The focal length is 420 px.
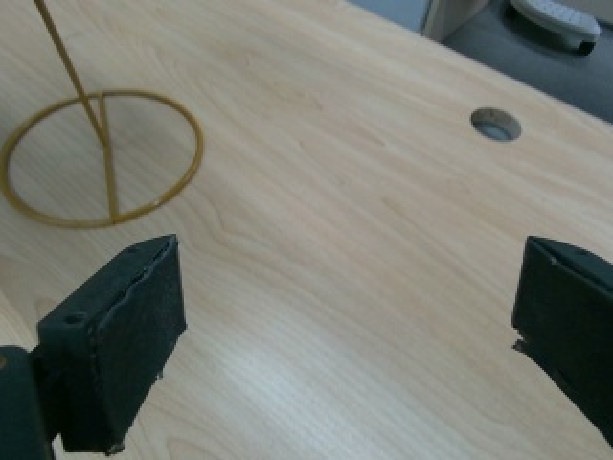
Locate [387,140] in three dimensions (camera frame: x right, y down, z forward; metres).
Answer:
(0.073, -0.080, 0.372)

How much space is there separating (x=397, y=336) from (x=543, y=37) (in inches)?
74.81

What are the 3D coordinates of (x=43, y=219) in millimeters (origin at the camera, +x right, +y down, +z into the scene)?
(-189, -8, 300)

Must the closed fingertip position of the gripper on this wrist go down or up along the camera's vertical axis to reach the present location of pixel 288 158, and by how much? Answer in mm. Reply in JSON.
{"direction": "up", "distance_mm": 67}

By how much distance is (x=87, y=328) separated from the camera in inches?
2.44

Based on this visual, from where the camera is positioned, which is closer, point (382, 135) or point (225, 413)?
point (225, 413)

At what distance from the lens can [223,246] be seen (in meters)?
0.299

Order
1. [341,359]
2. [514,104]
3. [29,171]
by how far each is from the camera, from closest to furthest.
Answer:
[341,359] → [29,171] → [514,104]

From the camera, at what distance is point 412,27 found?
1.486m

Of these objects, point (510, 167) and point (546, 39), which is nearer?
point (510, 167)

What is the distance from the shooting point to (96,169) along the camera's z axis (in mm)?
333

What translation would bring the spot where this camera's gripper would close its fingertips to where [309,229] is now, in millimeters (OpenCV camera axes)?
(-8, -7, 199)

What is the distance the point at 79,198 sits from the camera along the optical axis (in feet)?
1.034

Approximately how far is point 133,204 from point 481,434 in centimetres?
27.9

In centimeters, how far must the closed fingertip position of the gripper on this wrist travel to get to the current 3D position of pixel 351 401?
16.1

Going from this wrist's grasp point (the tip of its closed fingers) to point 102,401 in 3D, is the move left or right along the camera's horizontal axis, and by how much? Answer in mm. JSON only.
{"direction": "left", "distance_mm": 42}

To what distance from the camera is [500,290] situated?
29.1 cm

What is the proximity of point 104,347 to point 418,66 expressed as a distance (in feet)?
1.485

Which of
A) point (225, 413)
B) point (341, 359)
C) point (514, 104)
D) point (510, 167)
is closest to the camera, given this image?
point (225, 413)

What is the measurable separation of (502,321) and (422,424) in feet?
0.300

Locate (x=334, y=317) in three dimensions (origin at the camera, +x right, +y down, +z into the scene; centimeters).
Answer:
(1.8, 5.7, 27.2)

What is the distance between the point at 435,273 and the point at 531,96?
25.3cm

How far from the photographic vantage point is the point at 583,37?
5.144 ft

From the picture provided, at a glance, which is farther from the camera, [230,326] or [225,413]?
[230,326]

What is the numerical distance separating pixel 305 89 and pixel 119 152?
0.182 metres

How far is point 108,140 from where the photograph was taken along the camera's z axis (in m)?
0.352

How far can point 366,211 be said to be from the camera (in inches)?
12.76
